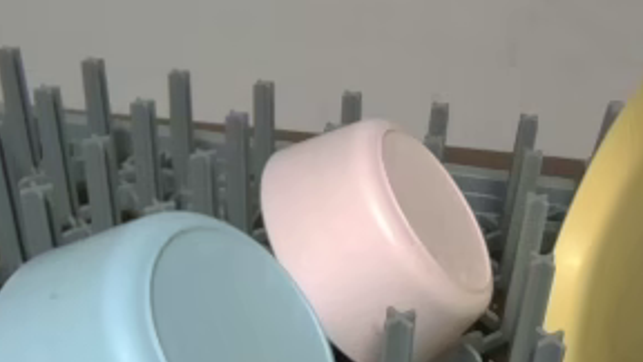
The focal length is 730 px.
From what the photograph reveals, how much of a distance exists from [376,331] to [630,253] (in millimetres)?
129

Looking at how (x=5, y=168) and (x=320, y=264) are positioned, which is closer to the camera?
(x=320, y=264)

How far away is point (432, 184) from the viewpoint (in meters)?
0.321

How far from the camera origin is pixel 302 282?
278 mm

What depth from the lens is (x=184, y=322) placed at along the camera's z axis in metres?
0.214

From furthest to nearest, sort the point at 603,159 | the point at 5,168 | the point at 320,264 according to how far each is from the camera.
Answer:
1. the point at 5,168
2. the point at 603,159
3. the point at 320,264

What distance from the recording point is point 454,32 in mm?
578

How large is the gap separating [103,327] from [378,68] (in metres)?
0.432

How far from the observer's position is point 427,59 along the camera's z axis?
59.1 centimetres

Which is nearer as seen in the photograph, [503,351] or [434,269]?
[434,269]

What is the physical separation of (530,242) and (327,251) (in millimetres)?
110

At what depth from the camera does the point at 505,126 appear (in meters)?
0.606

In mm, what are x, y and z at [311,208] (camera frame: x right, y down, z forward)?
(-3, 11, 287)

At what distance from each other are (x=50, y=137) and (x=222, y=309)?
0.258m

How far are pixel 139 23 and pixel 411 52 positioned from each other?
216 mm

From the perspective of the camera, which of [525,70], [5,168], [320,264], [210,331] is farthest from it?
[525,70]

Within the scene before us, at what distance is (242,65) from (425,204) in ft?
1.124

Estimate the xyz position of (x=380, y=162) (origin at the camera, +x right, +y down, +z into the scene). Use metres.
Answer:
(0.025, -0.007, 0.293)

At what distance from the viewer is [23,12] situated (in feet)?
2.027

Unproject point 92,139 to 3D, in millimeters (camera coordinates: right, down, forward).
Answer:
(-108, -19, 368)

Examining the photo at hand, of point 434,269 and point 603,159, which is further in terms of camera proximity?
point 603,159

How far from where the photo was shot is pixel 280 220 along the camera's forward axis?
28.8 centimetres

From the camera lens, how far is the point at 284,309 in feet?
0.844
